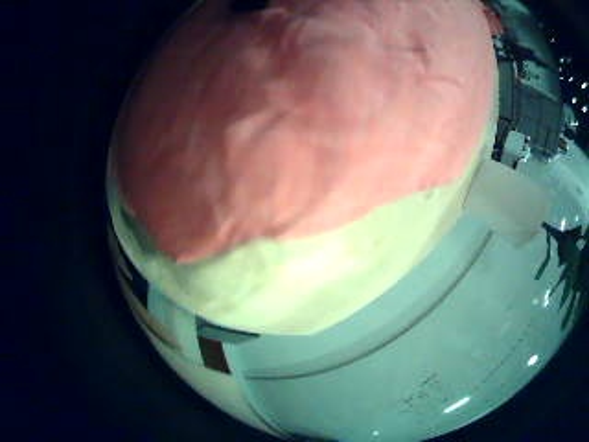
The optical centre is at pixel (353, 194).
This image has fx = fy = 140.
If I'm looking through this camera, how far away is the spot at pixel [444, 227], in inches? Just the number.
11.9
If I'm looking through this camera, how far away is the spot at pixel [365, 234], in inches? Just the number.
5.4
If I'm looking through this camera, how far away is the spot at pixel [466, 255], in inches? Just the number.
24.7
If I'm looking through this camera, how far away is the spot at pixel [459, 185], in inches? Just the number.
8.9
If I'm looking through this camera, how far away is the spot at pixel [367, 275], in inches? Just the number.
7.5
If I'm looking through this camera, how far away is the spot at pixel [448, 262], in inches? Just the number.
25.5
